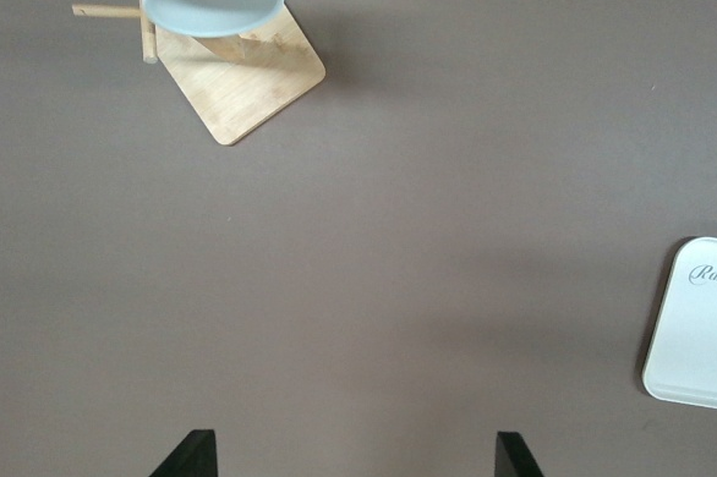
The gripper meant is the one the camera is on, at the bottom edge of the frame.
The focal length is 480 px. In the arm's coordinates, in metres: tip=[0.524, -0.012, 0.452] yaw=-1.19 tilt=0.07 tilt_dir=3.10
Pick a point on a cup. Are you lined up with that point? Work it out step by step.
Cup: pixel (206, 9)
Where the gripper would land: (388, 271)
Gap right in the picture ~ -0.109 m
Gap up in the picture ~ 0.219 m
Picture right, in the arm's axes = (cos(yaw), sin(yaw)) = (cos(-1.19), sin(-1.19)) = (0.372, -0.928)
Picture up, in the arm's axes = (-sin(yaw), cos(yaw)) = (0.928, 0.372)
Move = gap right * picture right + gap up * picture up = -0.109 * (0.372, -0.928) + 0.219 * (0.928, 0.372) = (0.163, 0.183) m
Goal = tip + move = (0.524, -0.012) + (0.163, 0.183) = (0.687, 0.171) m
Distance to move = sqrt(0.163**2 + 0.183**2) = 0.245 m
Lined up (within 0.02 m)? 0.245 >= 0.02, so no
